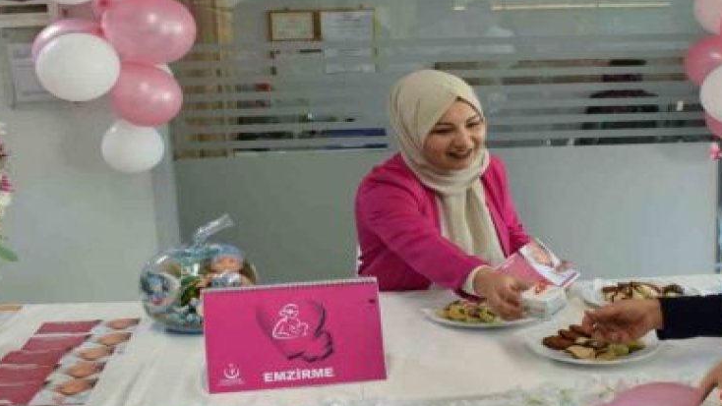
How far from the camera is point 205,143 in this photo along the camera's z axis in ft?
12.2

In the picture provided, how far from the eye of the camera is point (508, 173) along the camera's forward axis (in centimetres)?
370

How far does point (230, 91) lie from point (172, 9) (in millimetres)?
869

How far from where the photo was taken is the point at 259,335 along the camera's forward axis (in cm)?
156

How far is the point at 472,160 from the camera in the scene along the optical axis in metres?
2.31

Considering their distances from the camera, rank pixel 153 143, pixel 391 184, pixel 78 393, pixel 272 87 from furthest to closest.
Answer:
pixel 272 87
pixel 153 143
pixel 391 184
pixel 78 393

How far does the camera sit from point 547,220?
149 inches

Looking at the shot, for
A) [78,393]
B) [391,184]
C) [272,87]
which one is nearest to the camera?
[78,393]

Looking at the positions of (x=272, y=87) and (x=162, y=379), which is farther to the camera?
(x=272, y=87)

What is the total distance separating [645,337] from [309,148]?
2.22m

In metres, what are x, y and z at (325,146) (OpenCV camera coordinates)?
(-0.14, -0.23, 3.70)

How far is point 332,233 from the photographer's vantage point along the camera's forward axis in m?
3.84

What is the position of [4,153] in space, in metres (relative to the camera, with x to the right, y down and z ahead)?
(-0.71, -0.10, 1.88)

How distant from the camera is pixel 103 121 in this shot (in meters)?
3.45

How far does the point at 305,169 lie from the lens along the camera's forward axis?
3.75 meters

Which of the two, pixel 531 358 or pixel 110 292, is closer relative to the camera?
pixel 531 358

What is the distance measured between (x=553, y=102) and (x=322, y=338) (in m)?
2.32

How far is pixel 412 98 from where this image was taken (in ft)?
7.57

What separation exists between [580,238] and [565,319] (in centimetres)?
205

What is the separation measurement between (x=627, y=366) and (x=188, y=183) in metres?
2.53

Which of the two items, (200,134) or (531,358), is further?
(200,134)

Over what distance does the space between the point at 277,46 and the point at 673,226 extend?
72.5 inches

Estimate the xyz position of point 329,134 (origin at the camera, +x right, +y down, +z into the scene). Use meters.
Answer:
(-0.13, -0.28, 3.68)
